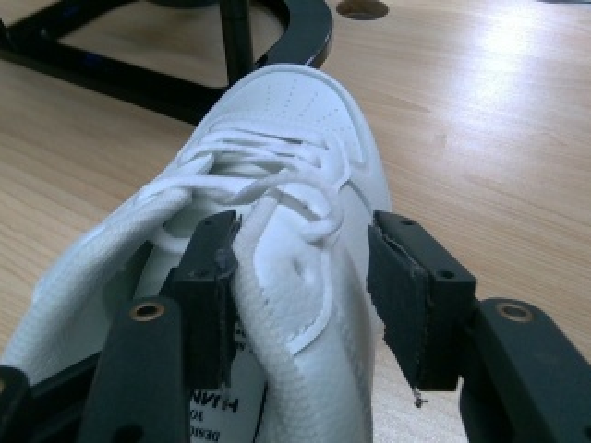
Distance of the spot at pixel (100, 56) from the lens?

It's roughly 306 mm from the lens.

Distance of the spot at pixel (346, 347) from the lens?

It's roughly 85 mm from the lens.

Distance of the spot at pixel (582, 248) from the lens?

It's roughly 214 mm from the lens.

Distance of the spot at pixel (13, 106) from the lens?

It's roughly 284 mm from the lens.

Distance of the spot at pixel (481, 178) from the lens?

It's roughly 244 mm from the lens.

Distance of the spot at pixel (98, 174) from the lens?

It's roughly 241 mm from the lens.

